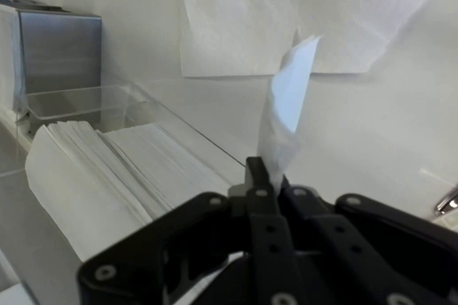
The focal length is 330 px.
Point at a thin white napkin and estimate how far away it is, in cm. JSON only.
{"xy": [291, 82], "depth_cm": 15.7}
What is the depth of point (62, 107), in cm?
49.3
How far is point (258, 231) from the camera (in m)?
0.095
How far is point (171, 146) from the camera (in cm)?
40.7
